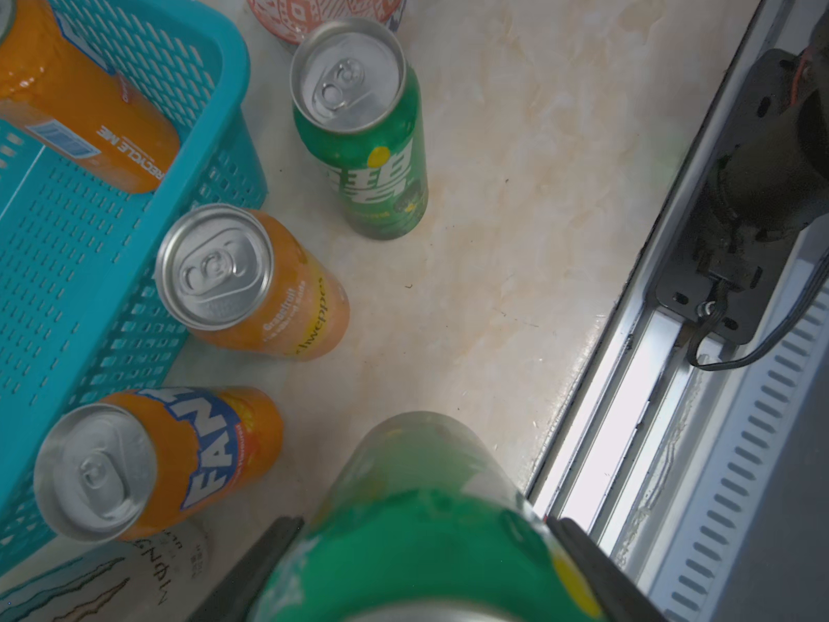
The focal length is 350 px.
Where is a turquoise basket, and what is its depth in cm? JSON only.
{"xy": [40, 327], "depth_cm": 27.0}
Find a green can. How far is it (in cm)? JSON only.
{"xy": [355, 83], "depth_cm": 15.7}
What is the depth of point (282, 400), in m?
0.26
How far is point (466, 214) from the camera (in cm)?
26.2
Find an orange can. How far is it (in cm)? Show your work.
Location: (144, 454)
Edge pixels: (130, 391), (183, 520)
Span in the image = √((183 − 130)² + (520 − 391)²) = 139 px
Real span ≈ 6.0 cm
Depth = focal length × real span / span in the image = 350 × 6.0 / 139 = 15.1 cm
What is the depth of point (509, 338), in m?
0.25
